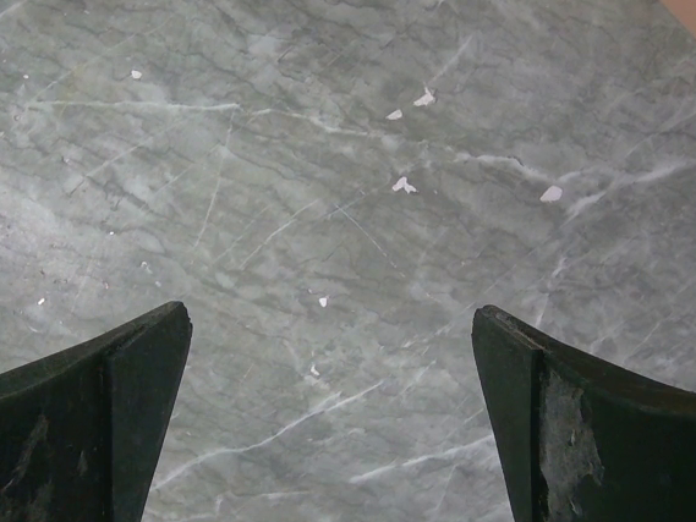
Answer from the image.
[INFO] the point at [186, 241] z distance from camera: 227 millimeters
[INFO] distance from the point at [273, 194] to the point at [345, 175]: 35 millimeters
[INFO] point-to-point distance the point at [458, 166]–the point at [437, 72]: 44 millimeters
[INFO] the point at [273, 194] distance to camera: 225 millimeters
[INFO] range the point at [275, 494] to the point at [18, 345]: 147 millimeters
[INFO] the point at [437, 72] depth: 220 millimeters
